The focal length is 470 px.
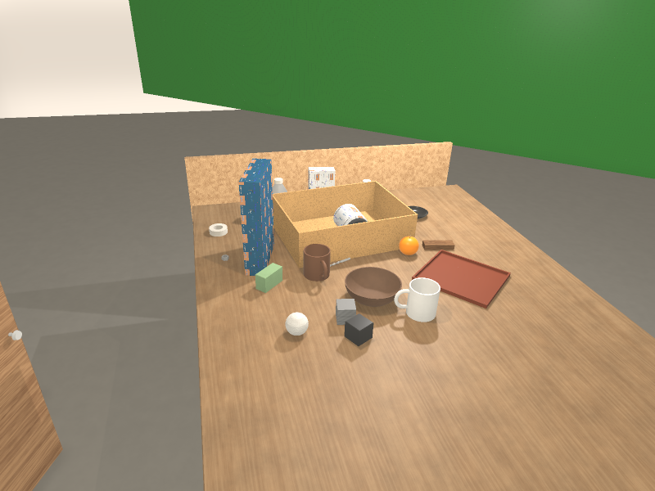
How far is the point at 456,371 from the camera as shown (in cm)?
108.0

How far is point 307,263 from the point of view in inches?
53.79

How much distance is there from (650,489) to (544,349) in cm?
36.6

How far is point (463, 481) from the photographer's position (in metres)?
0.844

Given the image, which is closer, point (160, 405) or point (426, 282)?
point (426, 282)

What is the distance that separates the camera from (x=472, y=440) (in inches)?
36.21

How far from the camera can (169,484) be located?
151.2cm

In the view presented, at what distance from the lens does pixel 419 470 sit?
0.862m

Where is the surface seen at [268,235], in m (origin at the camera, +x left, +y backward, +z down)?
(0.179, -1.429, -0.031)

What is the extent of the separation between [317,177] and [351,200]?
0.512ft

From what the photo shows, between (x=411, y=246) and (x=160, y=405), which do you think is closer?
(x=411, y=246)

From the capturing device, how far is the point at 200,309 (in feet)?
4.112

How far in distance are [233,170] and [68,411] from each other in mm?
1089

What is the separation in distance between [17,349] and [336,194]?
1.100 metres

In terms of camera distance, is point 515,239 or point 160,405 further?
point 160,405

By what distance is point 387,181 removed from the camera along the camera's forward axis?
6.893 ft

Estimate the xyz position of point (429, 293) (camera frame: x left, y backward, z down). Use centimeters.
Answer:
(-27.3, -127.2, 12.8)

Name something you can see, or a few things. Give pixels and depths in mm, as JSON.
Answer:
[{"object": "block", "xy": [359, 330], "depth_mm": 1122}, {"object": "box", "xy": [257, 215], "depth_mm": 1302}, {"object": "mug", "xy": [419, 302], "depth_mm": 1207}, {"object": "tray", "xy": [464, 277], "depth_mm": 1417}]
